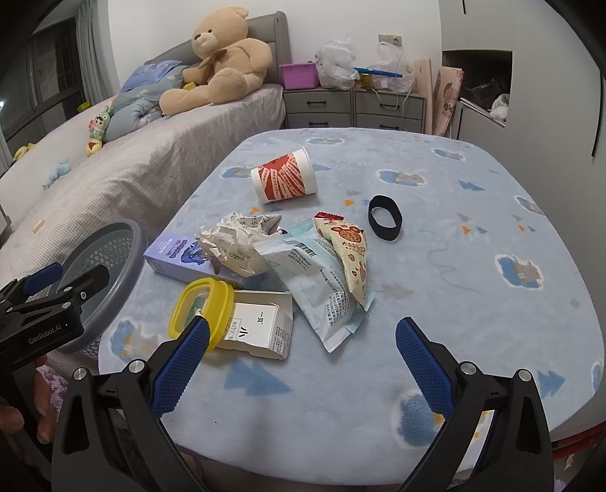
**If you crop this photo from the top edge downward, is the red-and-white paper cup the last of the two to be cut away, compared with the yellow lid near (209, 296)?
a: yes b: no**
b

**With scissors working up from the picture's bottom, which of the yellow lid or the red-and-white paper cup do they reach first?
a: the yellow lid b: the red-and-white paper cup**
a

